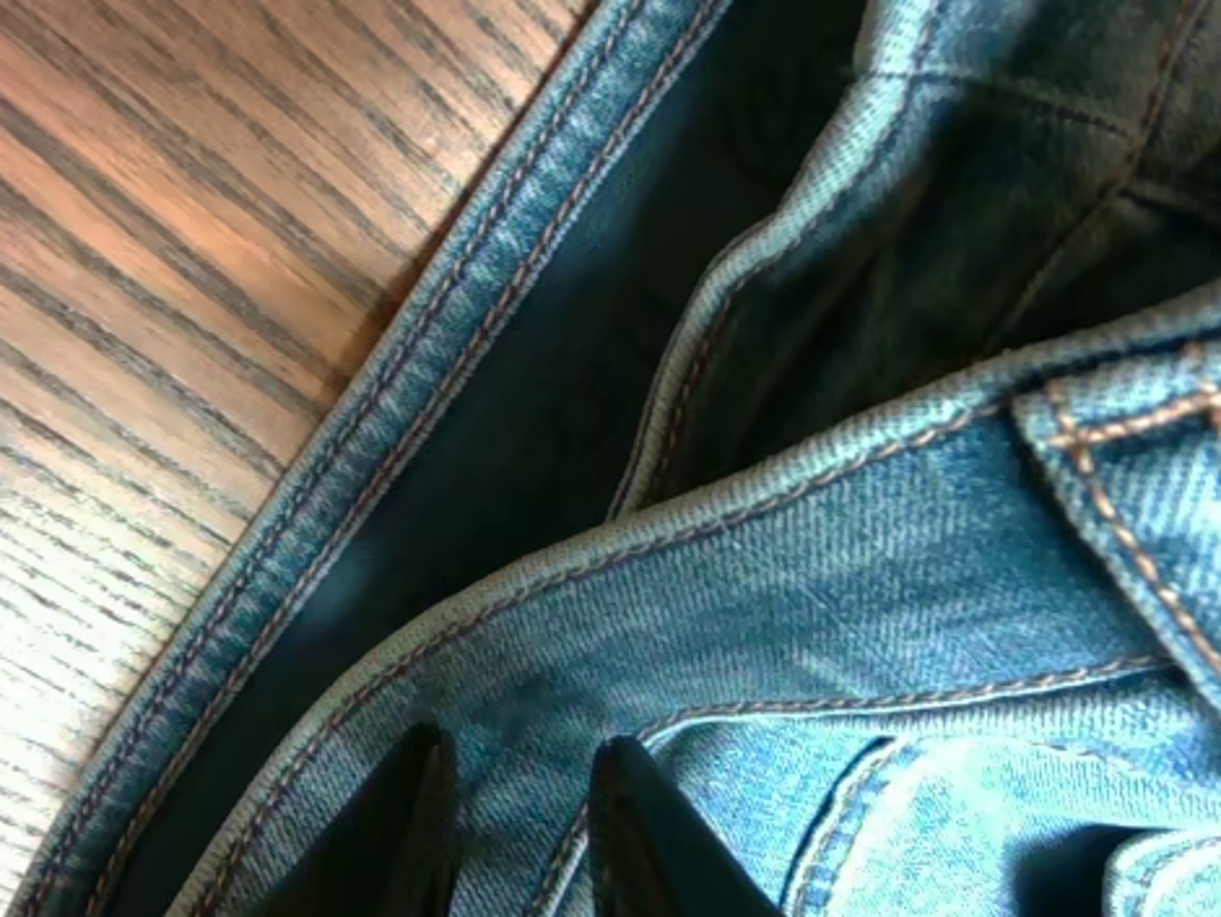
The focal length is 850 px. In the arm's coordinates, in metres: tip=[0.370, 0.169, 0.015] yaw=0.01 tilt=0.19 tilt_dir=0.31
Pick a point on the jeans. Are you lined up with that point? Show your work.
Jeans: pixel (907, 554)
Spot straight below the gripper: (510, 730)
Gap right in the picture ≈ 0.037 m
Gap up in the picture ≈ 0.029 m
Picture right, in the arm's axes = (cos(yaw), sin(yaw)) = (cos(0.01), sin(0.01)) = (1.000, 0.010)
Picture up, in the arm's axes = (-sin(yaw), cos(yaw)) = (-0.010, 1.000)
Move = gap right × picture right + gap up × picture up = 0.037 × (1.000, 0.010) + 0.029 × (-0.010, 1.000) = (0.037, 0.029) m
Target = tip + move = (0.370, 0.169) + (0.037, 0.029) = (0.407, 0.198) m
Distance to move = √(0.037² + 0.029²) = 0.047 m
Lined up (within 0.02 m)? 0.047 ≥ 0.02, so no
